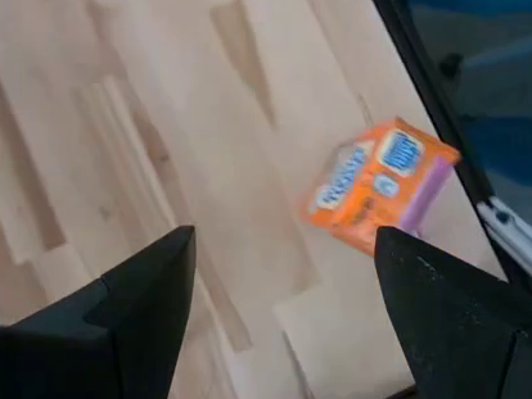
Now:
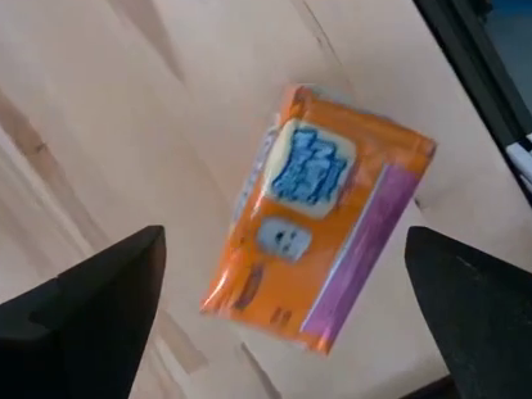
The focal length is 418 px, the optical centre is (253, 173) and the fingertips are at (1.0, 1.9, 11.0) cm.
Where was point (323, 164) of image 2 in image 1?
[409, 152]
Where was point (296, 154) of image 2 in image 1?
[396, 148]
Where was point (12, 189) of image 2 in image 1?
[134, 184]
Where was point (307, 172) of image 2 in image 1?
[401, 155]
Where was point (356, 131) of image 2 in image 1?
[424, 139]
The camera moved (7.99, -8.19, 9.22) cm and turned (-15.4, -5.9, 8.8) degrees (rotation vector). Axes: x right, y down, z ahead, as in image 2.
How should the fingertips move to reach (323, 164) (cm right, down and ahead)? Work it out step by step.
In image 1: (409, 152)
Lens distortion: small
Without the rotation = (409, 152) rotated by (15.4, 5.9, -8.8) degrees = (457, 1)
Disparity in y = 1 - 164 = -163 px
Pixels from centre = 1 - 173 = -172 px
Depth = (focal length * move down - pixels from centre * move ahead) / disparity = (418 * (-8.19) - (-172) * 9.22) / (-163) = (-3423.42 - (-1585.84)) / (-163) = -1837.58 / (-163) = 11.3 cm
Right of the camera = (x - centre x) * depth / focal length = (323 - 253) * 11.3 / 418 = 1.9 cm
Down from the camera = (y - centre y) * depth / focal length = (164 - 173) * 11.3 / 418 = -0.2 cm
Offset = (right, down, depth) - fingertips = (1.9, -0.2, 11.3) - (1.0, 1.9, 11.0) = (0.9, -2.1, 0.3) cm
Would closing now pinch that exact spot? no
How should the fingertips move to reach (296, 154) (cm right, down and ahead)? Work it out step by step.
In image 1: (396, 148)
Lens distortion: small
Without the rotation = (396, 148) rotated by (15.4, 5.9, -8.8) degrees = (442, -1)
Disparity in y = -1 - 154 = -155 px
Pixels from centre = -1 - 173 = -174 px
Depth = (focal length * move down - pixels from centre * move ahead) / disparity = (418 * (-8.19) - (-174) * 9.22) / (-155) = (-3423.42 - (-1604.28)) / (-155) = -1819.14 / (-155) = 11.7 cm
Right of the camera = (x - centre x) * depth / focal length = (296 - 253) * 11.7 / 418 = 1.2 cm
Down from the camera = (y - centre y) * depth / focal length = (154 - 173) * 11.7 / 418 = -0.5 cm
Offset = (right, down, depth) - fingertips = (1.2, -0.5, 11.7) - (1.0, 1.9, 11.0) = (0.2, -2.4, 0.7) cm
Would closing now pinch that exact spot? no
